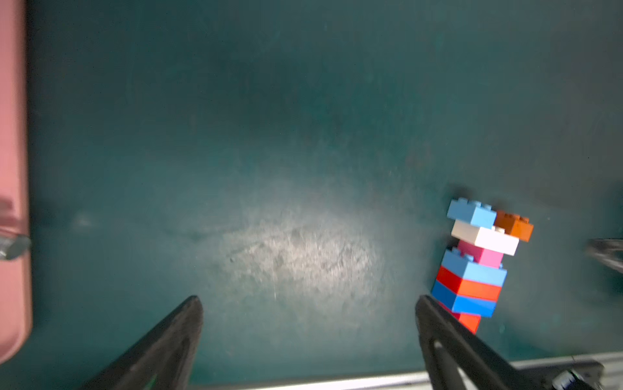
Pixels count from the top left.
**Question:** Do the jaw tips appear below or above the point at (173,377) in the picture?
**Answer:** above

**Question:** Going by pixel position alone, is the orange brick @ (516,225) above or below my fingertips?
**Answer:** above

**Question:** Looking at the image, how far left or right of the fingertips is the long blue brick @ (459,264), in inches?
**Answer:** 7 right

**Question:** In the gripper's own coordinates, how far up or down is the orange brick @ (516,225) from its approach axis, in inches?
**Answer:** 2 down

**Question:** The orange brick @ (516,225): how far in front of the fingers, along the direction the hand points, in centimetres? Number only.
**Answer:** 14

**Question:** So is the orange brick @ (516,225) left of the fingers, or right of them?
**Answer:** right

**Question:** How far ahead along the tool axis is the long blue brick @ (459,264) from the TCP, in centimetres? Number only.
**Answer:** 12

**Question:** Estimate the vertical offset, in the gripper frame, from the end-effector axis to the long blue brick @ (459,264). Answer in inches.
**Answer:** 4 down

